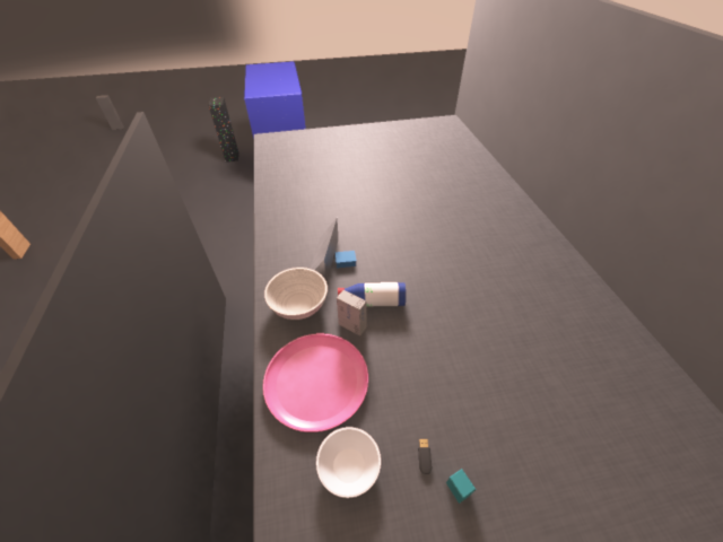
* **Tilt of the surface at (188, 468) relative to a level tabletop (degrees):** 90°
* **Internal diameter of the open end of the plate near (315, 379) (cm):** 17.3 cm
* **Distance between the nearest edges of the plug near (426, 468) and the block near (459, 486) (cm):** 2.4 cm
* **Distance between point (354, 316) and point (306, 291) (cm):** 15.0 cm
